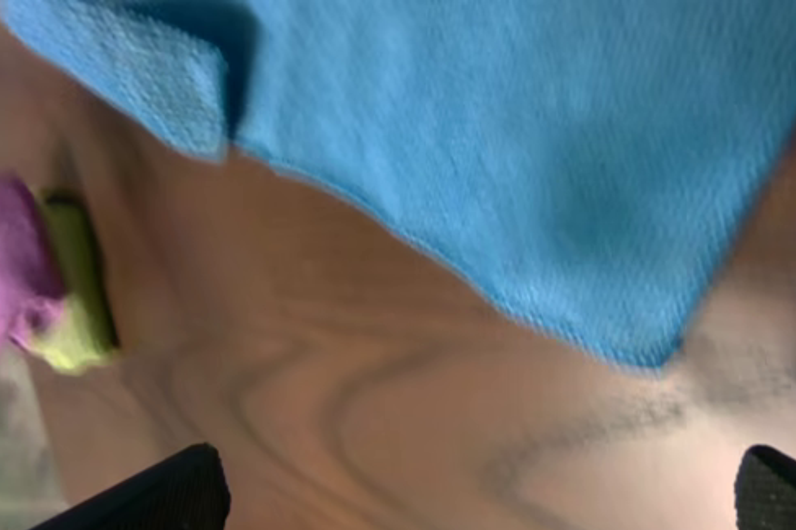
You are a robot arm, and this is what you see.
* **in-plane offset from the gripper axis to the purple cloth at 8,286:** left: 0.34 meters and down: 0.08 meters
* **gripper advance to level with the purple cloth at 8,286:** 0.28 meters
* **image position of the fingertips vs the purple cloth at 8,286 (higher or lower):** lower
